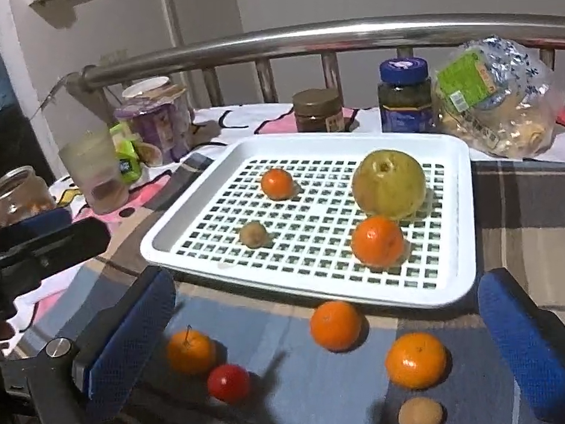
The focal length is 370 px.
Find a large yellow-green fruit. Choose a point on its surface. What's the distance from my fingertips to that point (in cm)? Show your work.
Where the fingertips would meet: at (325, 265), depth ~ 12.9 cm
Large yellow-green fruit: at (390, 183), depth ~ 32.4 cm
Ahead = object depth - fingertip depth = 32.4 - 12.9 = 19.5 cm
Right of the fingertips ~ 5.8 cm
Down from the fingertips ~ -1.9 cm
Distance = sqrt(ahead**2 + right**2 + down**2) = sqrt(19.5**2 + 5.8**2 + (-1.9)**2) = 20.4 cm
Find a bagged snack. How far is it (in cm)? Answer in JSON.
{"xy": [495, 105], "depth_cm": 42.9}
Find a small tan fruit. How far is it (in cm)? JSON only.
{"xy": [421, 415], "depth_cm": 18.2}
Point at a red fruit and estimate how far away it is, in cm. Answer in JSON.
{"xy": [228, 382], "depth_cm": 21.8}
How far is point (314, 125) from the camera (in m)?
0.539
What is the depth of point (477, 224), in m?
0.349
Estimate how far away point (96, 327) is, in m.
0.072
